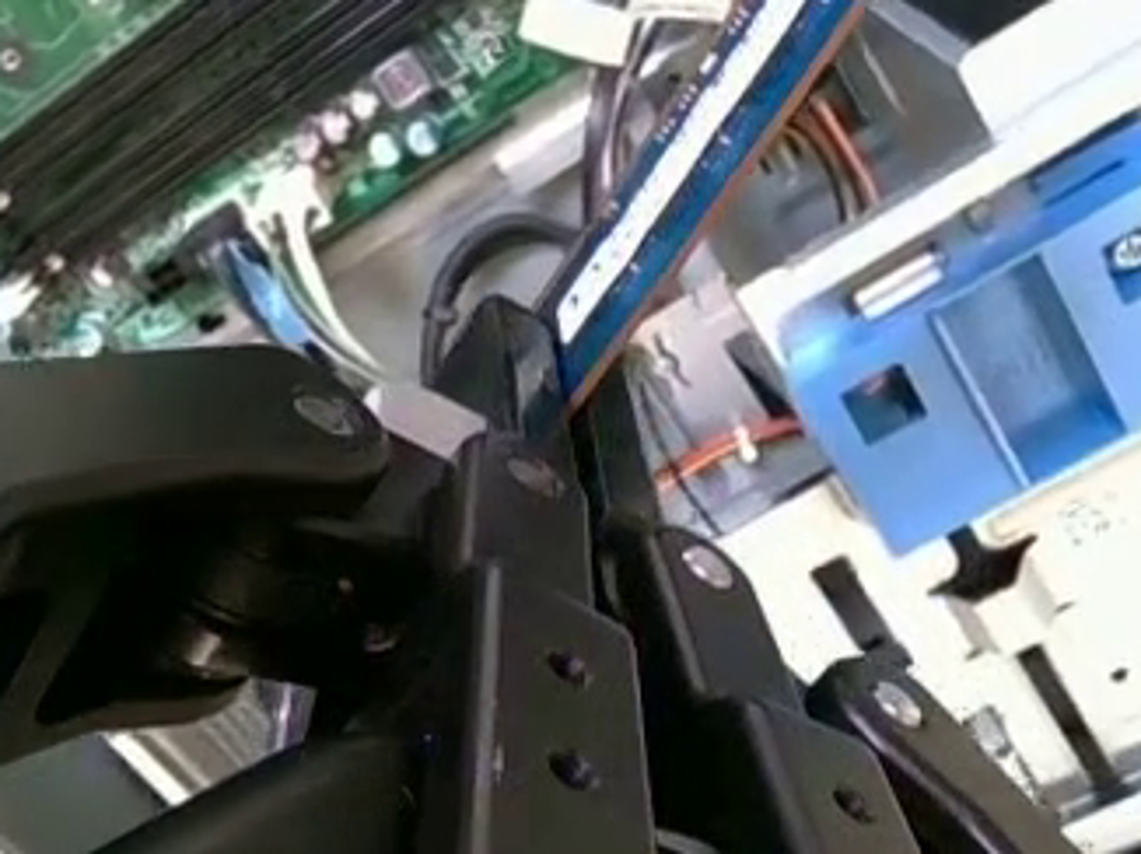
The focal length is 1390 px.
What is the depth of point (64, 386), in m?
0.10
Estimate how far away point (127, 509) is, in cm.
9.2
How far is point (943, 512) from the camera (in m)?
0.23
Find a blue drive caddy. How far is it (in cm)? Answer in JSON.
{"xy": [1034, 351], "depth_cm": 21.8}
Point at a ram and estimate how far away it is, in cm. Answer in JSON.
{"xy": [789, 15], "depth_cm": 13.6}
